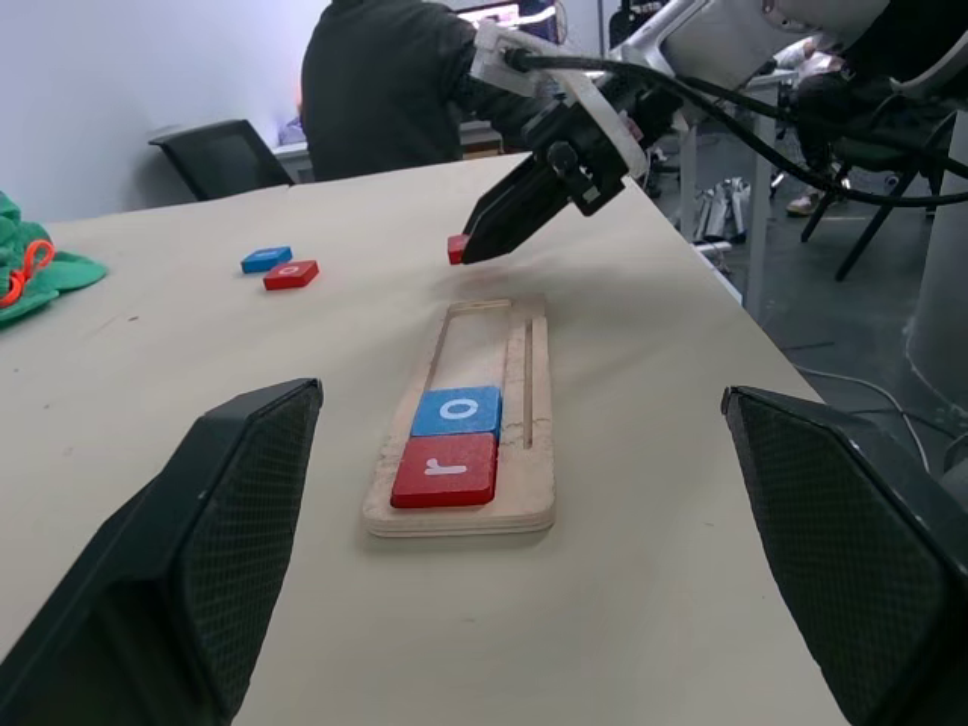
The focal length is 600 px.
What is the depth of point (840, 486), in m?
0.070
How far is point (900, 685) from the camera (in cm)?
6.1
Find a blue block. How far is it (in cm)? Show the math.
Pixel: (448, 409)
Endpoints: (418, 410), (500, 412)
Size in pixels = √((500 - 418)² + (412 - 410)²) = 82 px
True size ≈ 3.1 cm
Distance from the camera = focal length · true size / size in pixels = 600 · 3.1 / 82 = 22.7 cm
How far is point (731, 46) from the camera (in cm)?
27.6
